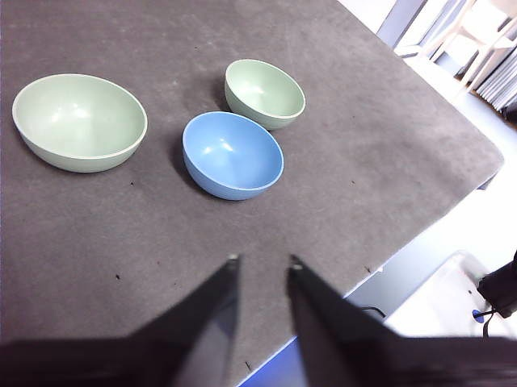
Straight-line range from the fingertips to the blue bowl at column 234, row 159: 42 cm.
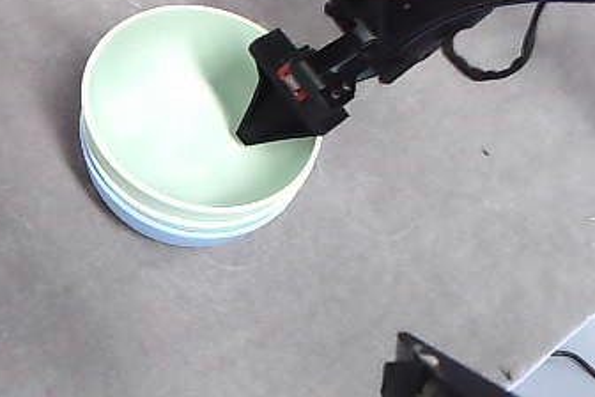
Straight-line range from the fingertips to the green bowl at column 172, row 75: 39 cm.
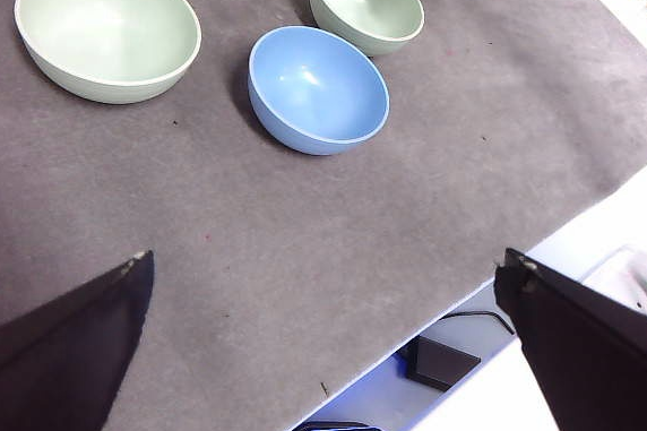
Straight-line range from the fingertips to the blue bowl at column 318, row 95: 41 cm.
